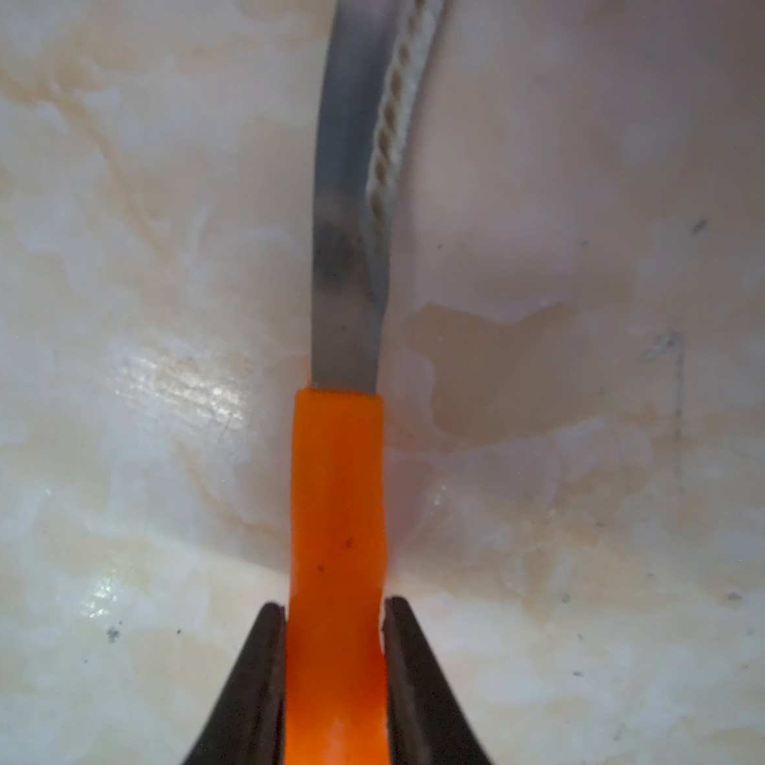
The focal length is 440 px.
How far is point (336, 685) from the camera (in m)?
0.078
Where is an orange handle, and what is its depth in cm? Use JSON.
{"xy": [337, 671], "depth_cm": 7.9}
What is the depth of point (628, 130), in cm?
7.4
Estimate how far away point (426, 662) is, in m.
0.071
